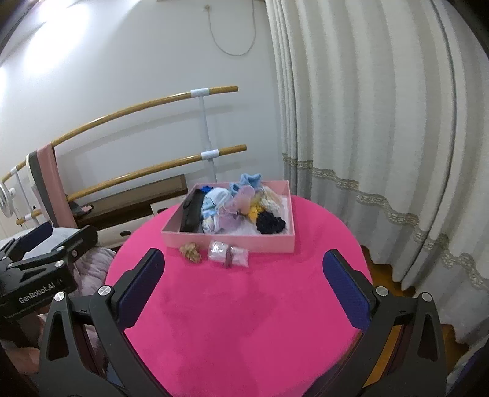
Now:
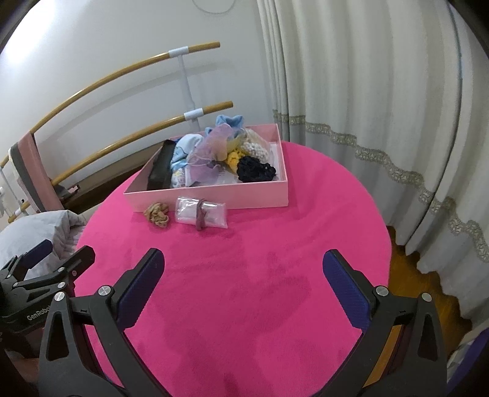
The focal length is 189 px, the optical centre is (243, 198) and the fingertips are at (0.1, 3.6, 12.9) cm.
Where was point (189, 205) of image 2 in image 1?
[219, 248]
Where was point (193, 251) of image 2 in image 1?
[220, 282]
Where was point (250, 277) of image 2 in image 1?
[263, 302]
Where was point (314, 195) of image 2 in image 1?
[315, 245]
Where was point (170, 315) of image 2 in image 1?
[195, 331]
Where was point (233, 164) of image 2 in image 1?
[252, 216]
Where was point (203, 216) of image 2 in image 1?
[231, 258]
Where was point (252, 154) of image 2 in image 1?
[268, 208]
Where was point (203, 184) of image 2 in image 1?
[228, 231]
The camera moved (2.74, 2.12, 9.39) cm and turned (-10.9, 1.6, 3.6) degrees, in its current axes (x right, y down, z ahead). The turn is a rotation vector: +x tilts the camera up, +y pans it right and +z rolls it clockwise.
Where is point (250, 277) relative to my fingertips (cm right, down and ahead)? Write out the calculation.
In image 1: (263, 302)
Lens distortion: too large to triangulate
Depth ≈ 20.2 cm
Right of the camera ≈ 0.8 cm
Down from the camera ≈ 9.0 cm
From the fingertips = (right, down, depth) − fingertips = (0.8, 9.0, 20.2) − (0.1, 3.6, 12.9) = (0.7, 5.4, 7.3) cm
If I closed now, would that point be between the fingertips? no
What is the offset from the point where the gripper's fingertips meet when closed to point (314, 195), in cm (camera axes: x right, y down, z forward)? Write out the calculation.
In image 1: (315, 245)
Lens distortion: small
Corrected for the turn = (315, 245) rotated by (10.9, -1.6, -3.6) degrees = (309, 204)
Disparity in y = 204 − 195 = 9 px, too small to triangulate
Depth ≈ 28.8 cm
Right of the camera ≈ 11.5 cm
Down from the camera ≈ -0.4 cm
From the fingertips = (right, down, depth) − fingertips = (11.5, -0.4, 28.8) − (0.1, 3.6, 12.9) = (11.4, -4.0, 15.9) cm
If I closed now, would that point be between the fingertips? no
